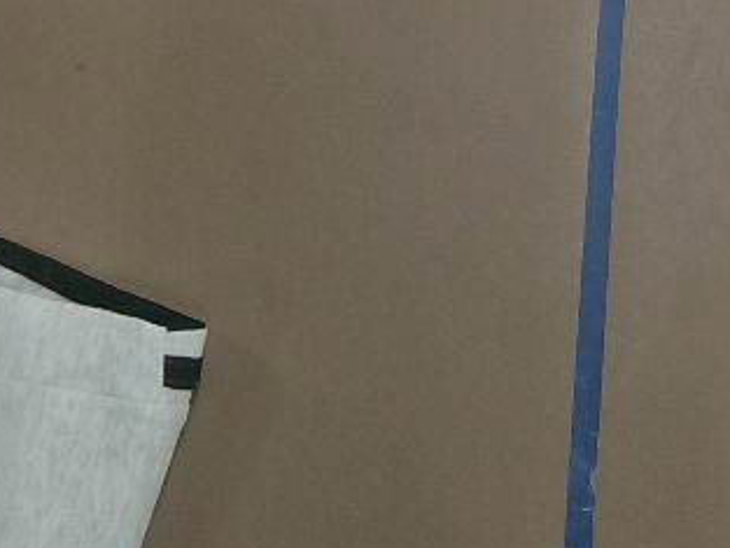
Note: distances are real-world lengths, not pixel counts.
dist the point at <679, 176> to the point at <679, 385>	3.2 inches
3D dist the point at <22, 371> to the point at <402, 339>	5.4 inches
depth reading for the point at <525, 17>	17.1 inches
the point at <138, 187> depth from viewpoint	17.2 inches
distance from camera to the point at <22, 371>	15.8 inches
distance from camera to the point at <402, 339>	16.0 inches
the point at <425, 271> depth estimate	16.2 inches
